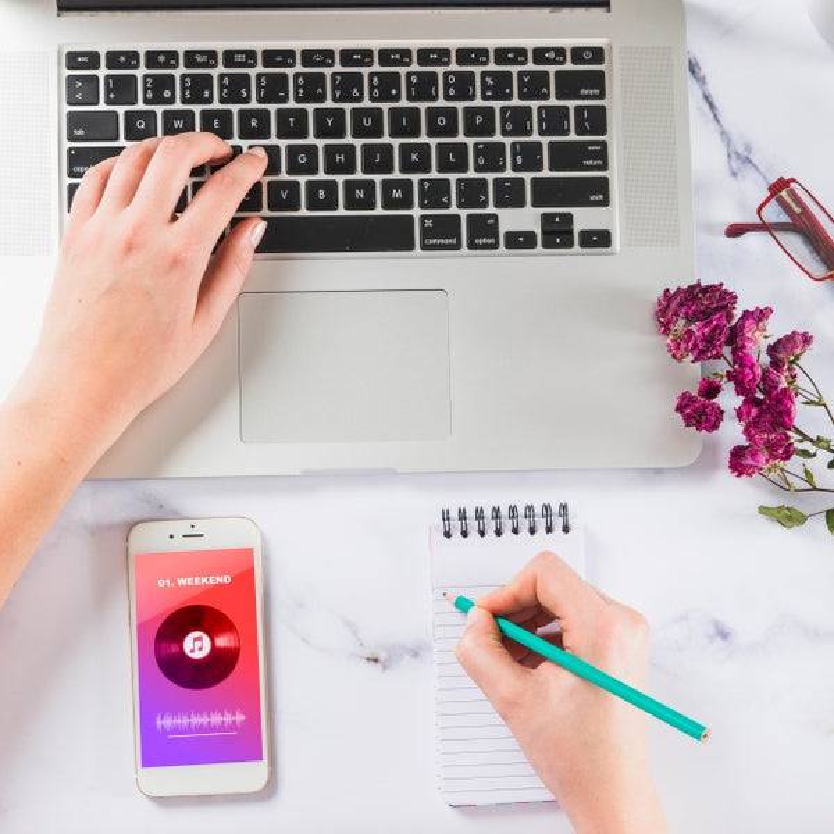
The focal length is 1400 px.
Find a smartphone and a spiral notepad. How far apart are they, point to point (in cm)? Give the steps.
Smartphone: at (198, 655), depth ≈ 70.8 cm
Spiral notepad: at (458, 698), depth ≈ 71.0 cm
Gap across the image ≈ 13.4 cm
Depth gap = 71.0 - 70.8 = 0.2 cm
Distance = √(gap across the image² + depth gap²) = √(13.4² + 0.2²) = 13.4 cm
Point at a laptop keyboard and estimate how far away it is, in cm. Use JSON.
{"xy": [374, 138], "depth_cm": 69.3}
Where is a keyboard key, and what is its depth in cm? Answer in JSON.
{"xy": [339, 234], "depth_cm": 68.9}
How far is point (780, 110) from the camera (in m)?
0.735
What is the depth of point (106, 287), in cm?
67.3
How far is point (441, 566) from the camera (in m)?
0.714
